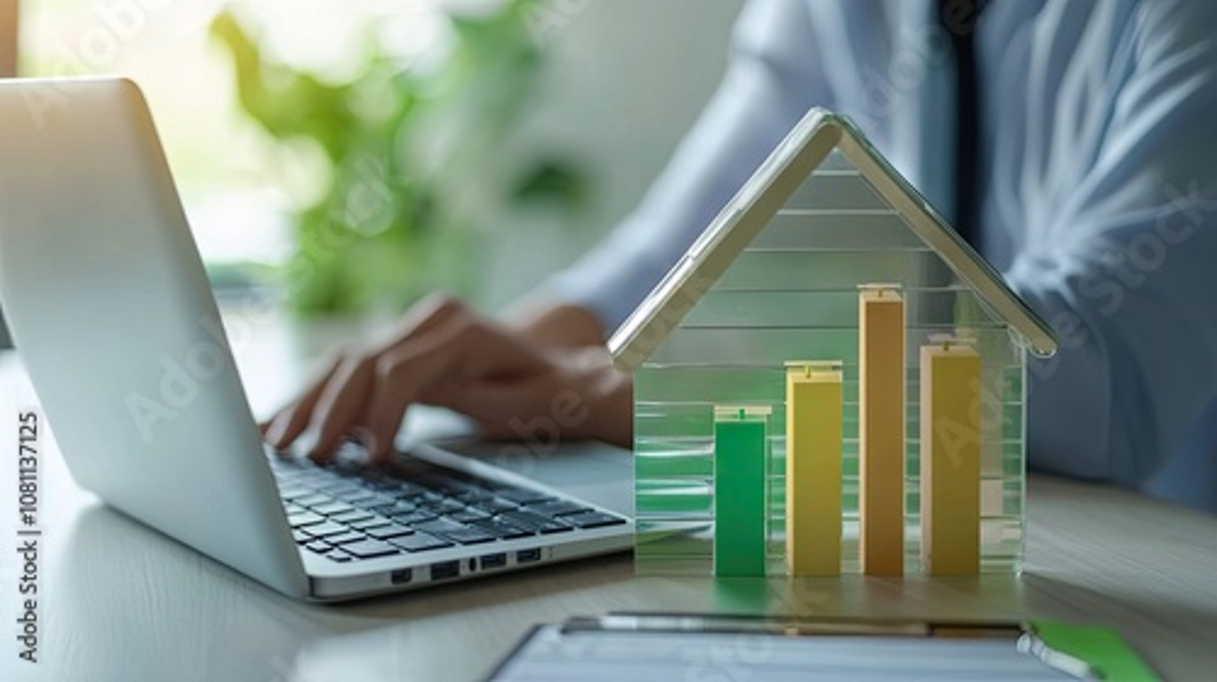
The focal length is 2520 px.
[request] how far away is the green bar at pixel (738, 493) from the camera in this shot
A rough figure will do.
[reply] ~121 centimetres
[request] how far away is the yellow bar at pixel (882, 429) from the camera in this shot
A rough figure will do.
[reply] ~121 centimetres
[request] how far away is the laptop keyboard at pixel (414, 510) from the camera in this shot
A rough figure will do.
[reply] ~131 centimetres
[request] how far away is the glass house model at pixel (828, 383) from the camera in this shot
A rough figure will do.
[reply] ~121 centimetres
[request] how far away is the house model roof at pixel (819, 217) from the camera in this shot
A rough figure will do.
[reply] ~119 centimetres
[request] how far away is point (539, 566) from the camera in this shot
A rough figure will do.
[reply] ~123 centimetres
